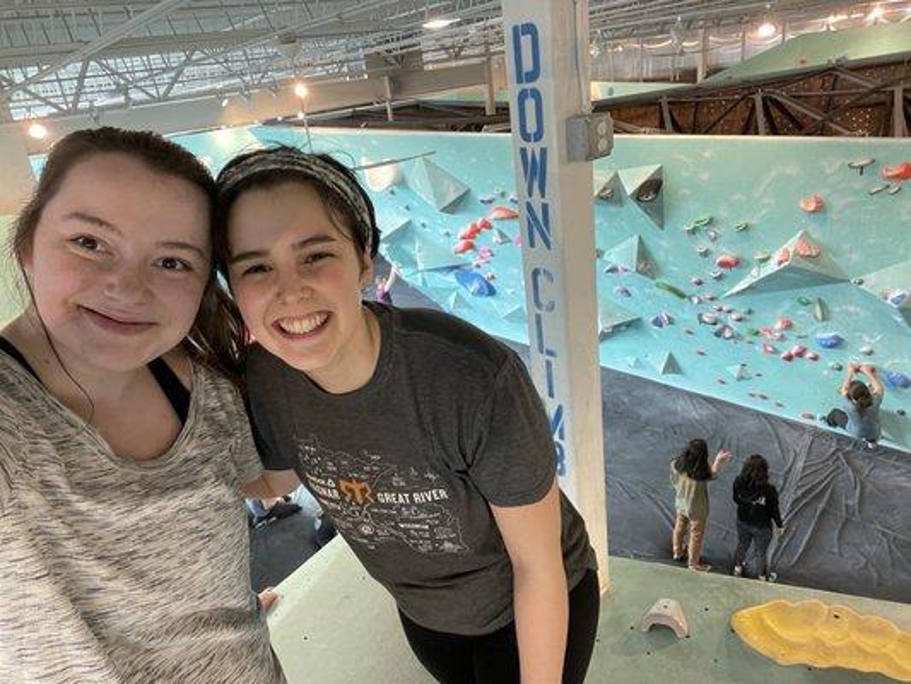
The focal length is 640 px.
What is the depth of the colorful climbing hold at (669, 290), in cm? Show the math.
Edge pixels: (655, 281), (687, 298)
True size ≈ 33.3 cm
Size in pixels = √((687 − 655)² + (298 − 281)²) = 36 px
Distance from the camera = focal length × true size / size in pixels = 640 × 33.3 / 36 = 592.0 cm
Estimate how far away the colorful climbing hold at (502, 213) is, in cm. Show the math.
Edge pixels: (488, 214), (518, 214)
True size ≈ 31.4 cm
Size in pixels = 518 − 488 = 30 px
Distance from the camera = focal length × true size / size in pixels = 640 × 31.4 / 30 = 669.9 cm
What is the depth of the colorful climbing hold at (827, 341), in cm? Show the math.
Edge pixels: (814, 340), (844, 340)
True size ≈ 24.5 cm
Size in pixels = 844 − 814 = 30 px
Distance from the camera = focal length × true size / size in pixels = 640 × 24.5 / 30 = 522.7 cm
